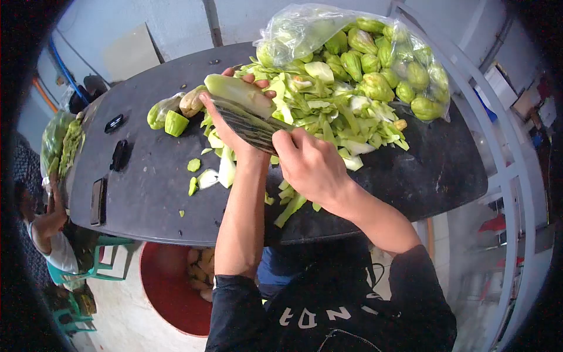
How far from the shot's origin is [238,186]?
0.248 metres

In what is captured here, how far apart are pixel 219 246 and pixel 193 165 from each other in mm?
206

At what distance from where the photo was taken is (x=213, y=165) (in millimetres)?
382

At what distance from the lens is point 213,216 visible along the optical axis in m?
0.345

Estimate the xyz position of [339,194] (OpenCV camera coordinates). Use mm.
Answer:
(67, 27, 234)

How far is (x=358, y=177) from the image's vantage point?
0.387m

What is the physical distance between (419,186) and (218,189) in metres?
0.492

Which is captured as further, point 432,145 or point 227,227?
point 432,145

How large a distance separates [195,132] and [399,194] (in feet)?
1.771

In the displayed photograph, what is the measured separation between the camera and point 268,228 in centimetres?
35.4

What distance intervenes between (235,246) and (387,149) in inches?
16.32

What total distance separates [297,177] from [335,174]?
5.2 centimetres

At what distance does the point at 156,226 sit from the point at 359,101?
1.956 feet

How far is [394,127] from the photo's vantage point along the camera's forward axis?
17.04 inches

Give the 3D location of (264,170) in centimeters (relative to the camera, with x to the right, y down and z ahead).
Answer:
(-3.6, -0.7, 26.0)

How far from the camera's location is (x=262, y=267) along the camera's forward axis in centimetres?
44.1

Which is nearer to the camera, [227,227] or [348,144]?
[227,227]

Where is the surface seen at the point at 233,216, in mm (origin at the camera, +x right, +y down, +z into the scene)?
(-83, 63, 255)

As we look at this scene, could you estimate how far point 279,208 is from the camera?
1.168 ft

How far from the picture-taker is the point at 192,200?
0.354 metres
